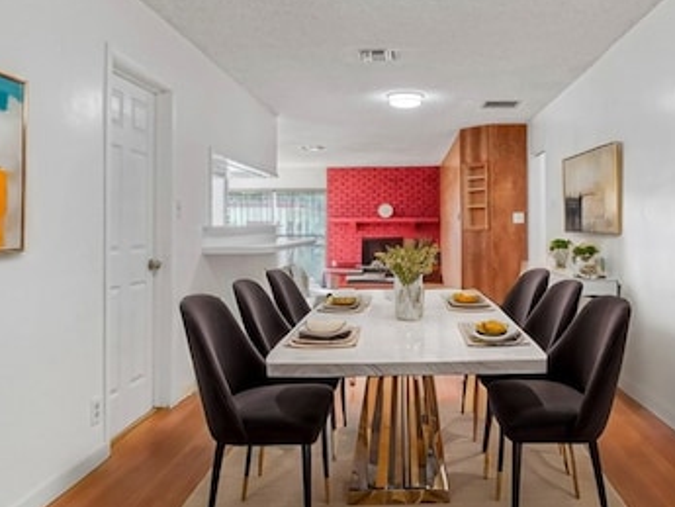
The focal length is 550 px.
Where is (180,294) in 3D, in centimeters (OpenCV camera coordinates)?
(-101, 26, 385)

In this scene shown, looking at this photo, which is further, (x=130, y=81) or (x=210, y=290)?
(x=210, y=290)

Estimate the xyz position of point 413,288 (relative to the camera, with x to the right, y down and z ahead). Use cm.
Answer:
(37, 16, 256)

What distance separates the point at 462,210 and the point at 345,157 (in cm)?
341

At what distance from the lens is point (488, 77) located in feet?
14.8

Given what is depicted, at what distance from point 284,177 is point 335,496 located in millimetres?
9981

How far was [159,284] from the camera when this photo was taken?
373 centimetres

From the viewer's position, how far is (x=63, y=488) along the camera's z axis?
2641 millimetres

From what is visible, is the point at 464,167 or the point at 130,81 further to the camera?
the point at 464,167

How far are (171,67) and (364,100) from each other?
2.30 metres

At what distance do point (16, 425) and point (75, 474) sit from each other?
0.51 m

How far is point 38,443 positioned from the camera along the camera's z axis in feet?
8.14

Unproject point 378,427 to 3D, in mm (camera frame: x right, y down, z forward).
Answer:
(221, 859, 2815)

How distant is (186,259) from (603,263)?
9.95 feet

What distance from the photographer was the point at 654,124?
3.04 metres

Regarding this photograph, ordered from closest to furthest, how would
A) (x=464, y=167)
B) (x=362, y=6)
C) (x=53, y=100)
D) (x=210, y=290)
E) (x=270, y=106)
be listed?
(x=53, y=100)
(x=362, y=6)
(x=210, y=290)
(x=270, y=106)
(x=464, y=167)

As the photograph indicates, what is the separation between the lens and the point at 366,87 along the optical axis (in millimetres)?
4892

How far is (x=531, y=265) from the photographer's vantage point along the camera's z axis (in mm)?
6703

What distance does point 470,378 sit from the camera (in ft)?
13.1

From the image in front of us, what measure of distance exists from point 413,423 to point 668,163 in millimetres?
1999

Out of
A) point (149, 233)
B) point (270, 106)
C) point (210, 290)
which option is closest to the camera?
point (149, 233)

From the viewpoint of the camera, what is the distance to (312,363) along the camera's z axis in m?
1.83

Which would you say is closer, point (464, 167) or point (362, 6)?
point (362, 6)
